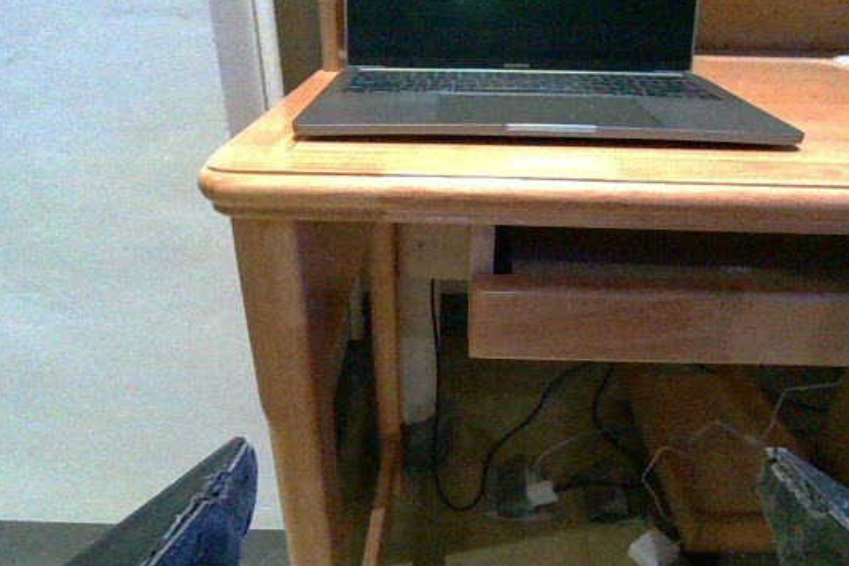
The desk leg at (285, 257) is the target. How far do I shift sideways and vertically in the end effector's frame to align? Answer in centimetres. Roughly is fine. left: 10 centimetres and down: 7 centimetres
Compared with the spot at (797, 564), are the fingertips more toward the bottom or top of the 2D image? top
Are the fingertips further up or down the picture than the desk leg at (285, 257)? down
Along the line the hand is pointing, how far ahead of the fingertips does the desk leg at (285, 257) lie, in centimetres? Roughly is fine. 26 centimetres
